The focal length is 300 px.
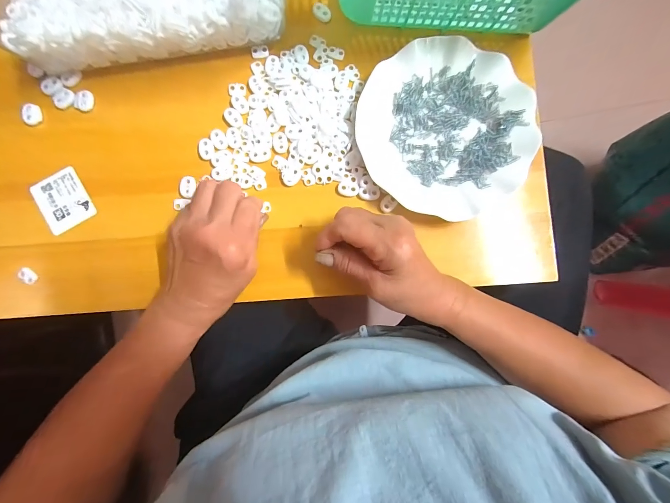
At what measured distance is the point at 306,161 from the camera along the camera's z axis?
12.75 inches

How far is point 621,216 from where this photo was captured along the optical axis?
2.304 feet

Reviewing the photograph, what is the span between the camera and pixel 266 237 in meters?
0.319

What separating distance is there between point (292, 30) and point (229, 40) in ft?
0.243

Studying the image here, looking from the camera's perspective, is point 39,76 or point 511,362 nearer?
point 511,362

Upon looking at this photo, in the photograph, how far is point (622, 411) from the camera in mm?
253

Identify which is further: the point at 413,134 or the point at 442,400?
the point at 413,134

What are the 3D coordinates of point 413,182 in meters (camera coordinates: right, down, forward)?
(0.083, -0.073, 0.318)

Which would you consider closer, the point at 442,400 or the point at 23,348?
the point at 442,400

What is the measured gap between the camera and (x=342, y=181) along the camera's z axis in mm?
323

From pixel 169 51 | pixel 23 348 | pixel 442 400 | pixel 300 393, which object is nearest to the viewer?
pixel 442 400

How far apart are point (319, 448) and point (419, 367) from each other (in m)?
0.117

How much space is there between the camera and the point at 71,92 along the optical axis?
1.064 ft

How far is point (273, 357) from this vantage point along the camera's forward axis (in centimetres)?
35.4

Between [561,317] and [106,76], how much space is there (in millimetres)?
613

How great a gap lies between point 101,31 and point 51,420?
0.340 metres

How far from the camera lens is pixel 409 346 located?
0.311 meters

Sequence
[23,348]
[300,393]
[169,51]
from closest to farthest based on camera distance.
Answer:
[300,393] → [169,51] → [23,348]

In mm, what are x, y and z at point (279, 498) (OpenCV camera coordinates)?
(-33, 148, 181)

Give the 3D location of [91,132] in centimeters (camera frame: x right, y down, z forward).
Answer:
(-27.9, -13.6, 34.5)

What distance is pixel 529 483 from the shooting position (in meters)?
0.169

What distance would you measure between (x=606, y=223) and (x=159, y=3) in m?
0.951

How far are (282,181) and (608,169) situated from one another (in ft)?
2.441
